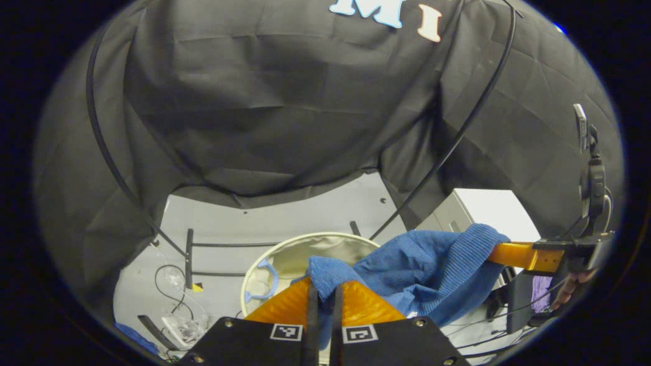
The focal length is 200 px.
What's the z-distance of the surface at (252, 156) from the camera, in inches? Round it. about 38 inches
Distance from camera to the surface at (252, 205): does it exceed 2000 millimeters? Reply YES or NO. NO
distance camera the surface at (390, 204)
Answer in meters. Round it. about 1.36 meters
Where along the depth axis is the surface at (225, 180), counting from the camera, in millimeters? about 1023 millimeters
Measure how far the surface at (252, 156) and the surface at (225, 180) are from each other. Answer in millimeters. about 244 millimeters
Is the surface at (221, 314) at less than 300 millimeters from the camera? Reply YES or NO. NO
